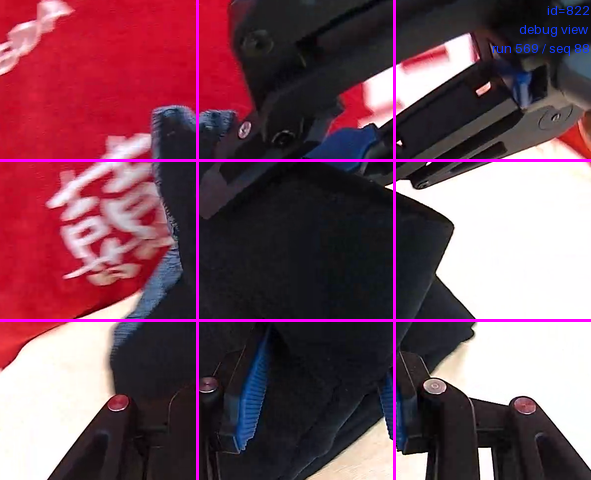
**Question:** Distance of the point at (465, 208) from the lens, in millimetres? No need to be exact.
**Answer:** Looking through the camera, the point at (465, 208) is about 276 millimeters away.

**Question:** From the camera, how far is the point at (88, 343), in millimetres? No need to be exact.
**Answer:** From the viewpoint of this photo, the point at (88, 343) is 314 millimeters away.

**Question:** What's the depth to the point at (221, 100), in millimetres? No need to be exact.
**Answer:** The z-distance from the camera to the point at (221, 100) is 242 millimeters.

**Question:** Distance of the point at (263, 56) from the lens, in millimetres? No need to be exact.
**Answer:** Looking through the camera, the point at (263, 56) is about 61 millimeters away.

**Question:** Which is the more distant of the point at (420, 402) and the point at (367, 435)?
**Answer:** Of the point at (420, 402) and the point at (367, 435), the more remote from the camera is the point at (367, 435).

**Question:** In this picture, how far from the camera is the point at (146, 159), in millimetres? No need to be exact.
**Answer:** Measured from the camera, the point at (146, 159) is 246 millimeters away.

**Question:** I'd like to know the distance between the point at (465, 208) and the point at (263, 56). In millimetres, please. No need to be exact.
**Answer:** The point at (465, 208) and the point at (263, 56) sit about 280 millimeters from each other.

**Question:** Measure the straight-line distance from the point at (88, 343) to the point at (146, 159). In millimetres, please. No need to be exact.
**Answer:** The estimated distance from the point at (146, 159) to the point at (88, 343) is 252 millimeters.

